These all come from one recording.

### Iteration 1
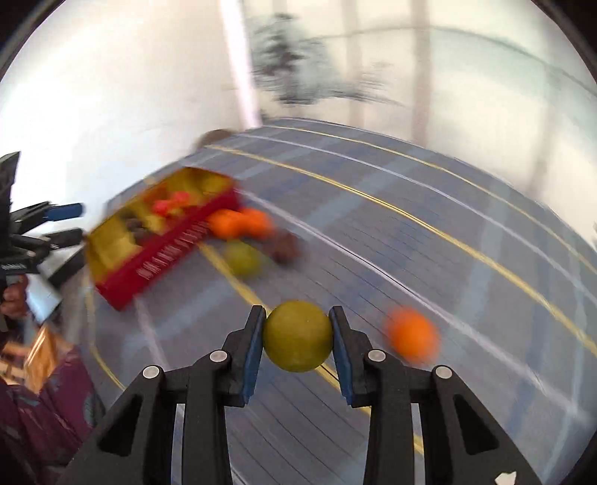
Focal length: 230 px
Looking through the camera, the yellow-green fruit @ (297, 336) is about 3.7 in away.
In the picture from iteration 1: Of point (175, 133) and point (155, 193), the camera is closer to point (155, 193).

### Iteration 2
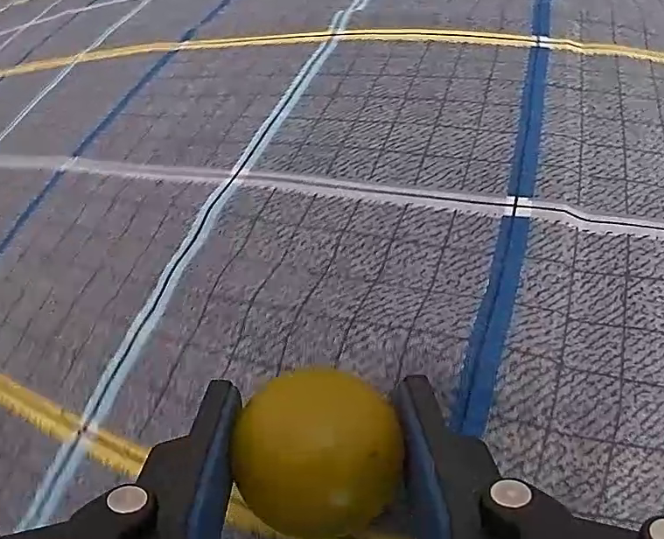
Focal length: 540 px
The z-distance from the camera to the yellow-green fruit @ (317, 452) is 3.7 in.
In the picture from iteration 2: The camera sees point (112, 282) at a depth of 7.2 in.
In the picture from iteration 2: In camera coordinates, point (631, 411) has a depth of 4.4 in.
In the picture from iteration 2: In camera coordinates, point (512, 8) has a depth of 9.6 in.
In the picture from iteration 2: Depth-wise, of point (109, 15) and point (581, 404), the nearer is point (581, 404).
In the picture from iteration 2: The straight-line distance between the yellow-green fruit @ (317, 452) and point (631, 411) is 3.0 in.
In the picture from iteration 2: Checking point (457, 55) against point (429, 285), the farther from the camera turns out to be point (457, 55).
